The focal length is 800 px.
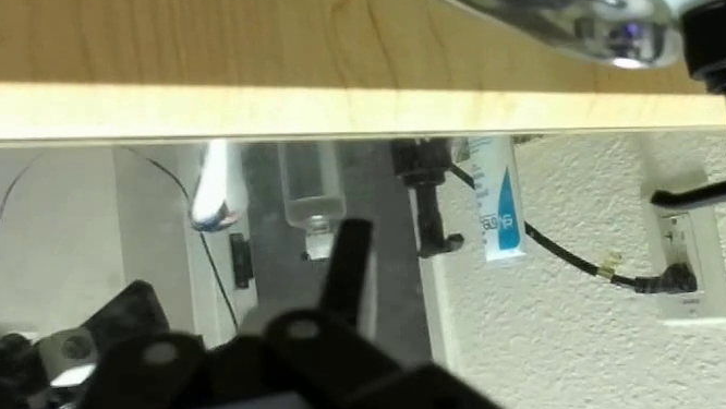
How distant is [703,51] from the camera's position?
21.5 cm

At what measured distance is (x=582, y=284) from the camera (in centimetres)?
76.1

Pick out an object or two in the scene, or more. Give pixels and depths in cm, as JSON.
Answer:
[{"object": "handle", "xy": [539, 8], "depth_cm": 14.8}]

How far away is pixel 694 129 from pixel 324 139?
18.2 centimetres

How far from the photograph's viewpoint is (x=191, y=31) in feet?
0.699

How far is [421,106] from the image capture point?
0.251 m

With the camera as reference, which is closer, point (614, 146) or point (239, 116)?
point (239, 116)

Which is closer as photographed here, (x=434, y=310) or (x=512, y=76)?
(x=512, y=76)

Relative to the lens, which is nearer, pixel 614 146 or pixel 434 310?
pixel 614 146

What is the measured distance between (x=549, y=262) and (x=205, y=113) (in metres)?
0.630

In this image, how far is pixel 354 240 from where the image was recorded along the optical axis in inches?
5.75

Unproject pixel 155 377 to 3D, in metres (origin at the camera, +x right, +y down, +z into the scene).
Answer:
(-0.026, 0.022, 0.106)

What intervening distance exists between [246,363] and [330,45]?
0.439 ft

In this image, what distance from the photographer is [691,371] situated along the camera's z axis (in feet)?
2.154

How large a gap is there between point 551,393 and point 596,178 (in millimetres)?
233

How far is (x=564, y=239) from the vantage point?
77.5 centimetres

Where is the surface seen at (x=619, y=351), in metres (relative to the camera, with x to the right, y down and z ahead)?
(0.237, 0.136, 0.725)

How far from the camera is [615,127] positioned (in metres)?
0.309
